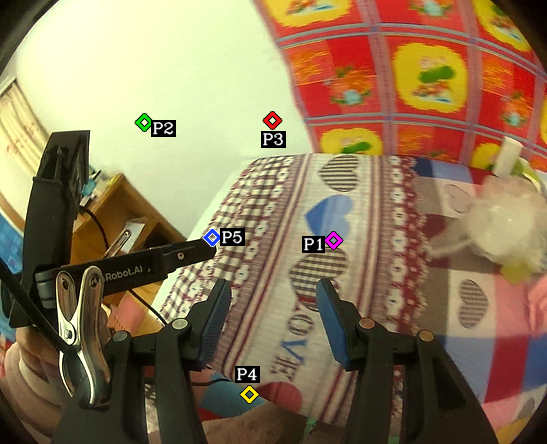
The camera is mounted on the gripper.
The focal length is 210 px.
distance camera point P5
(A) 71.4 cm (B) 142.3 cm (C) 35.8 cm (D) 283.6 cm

C

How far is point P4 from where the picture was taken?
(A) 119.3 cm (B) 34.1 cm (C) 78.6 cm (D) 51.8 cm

C

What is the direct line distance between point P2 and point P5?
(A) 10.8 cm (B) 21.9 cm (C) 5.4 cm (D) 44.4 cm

D

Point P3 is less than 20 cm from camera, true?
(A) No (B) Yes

A

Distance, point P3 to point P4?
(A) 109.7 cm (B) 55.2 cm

A

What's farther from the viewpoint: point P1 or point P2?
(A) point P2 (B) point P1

A

